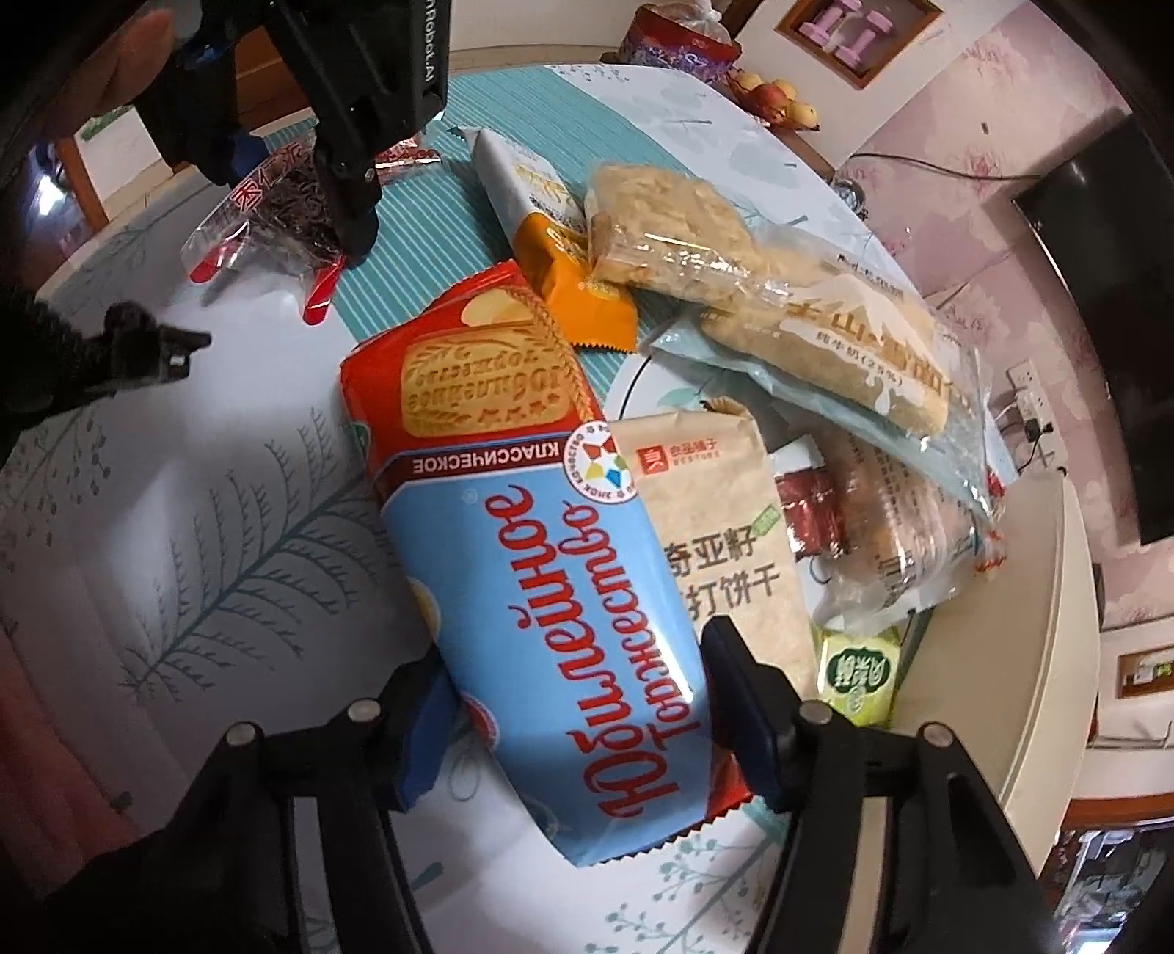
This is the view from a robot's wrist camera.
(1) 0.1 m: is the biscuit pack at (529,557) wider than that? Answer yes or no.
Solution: No
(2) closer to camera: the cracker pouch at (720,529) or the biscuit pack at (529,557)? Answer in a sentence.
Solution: Comparing the cracker pouch at (720,529) and the biscuit pack at (529,557), the smaller distance from the camera belongs to the biscuit pack.
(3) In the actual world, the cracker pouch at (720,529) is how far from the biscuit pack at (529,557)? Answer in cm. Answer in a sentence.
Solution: The direct distance between the cracker pouch at (720,529) and the biscuit pack at (529,557) works out to 7.3 cm.
